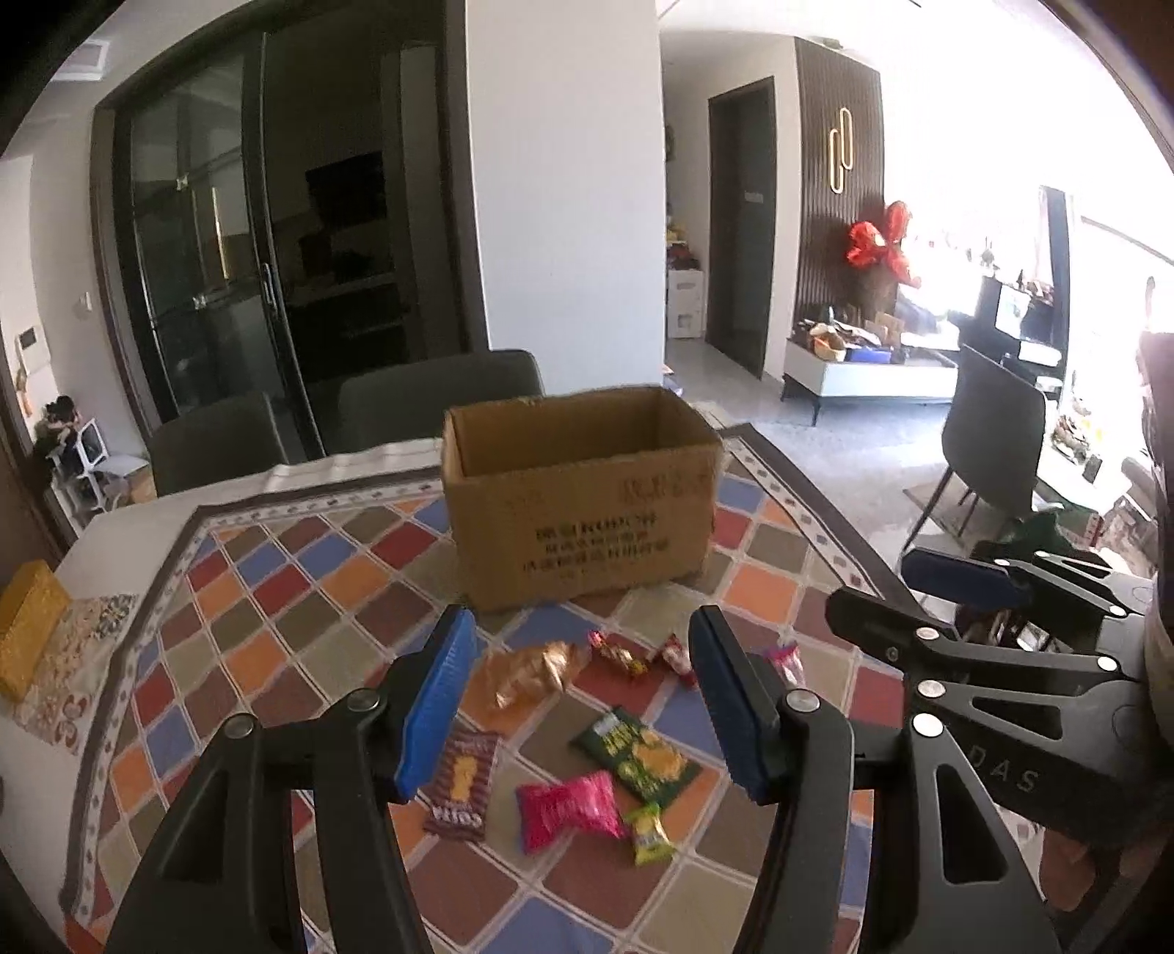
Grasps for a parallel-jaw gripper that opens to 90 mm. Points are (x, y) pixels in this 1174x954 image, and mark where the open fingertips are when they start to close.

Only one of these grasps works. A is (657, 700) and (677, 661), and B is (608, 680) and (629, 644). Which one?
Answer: B

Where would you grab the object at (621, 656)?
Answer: [[604, 676], [626, 644]]

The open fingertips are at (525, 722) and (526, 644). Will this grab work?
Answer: Yes

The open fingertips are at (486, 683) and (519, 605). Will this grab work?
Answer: No

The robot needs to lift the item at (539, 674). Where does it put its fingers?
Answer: [[479, 691], [586, 666]]

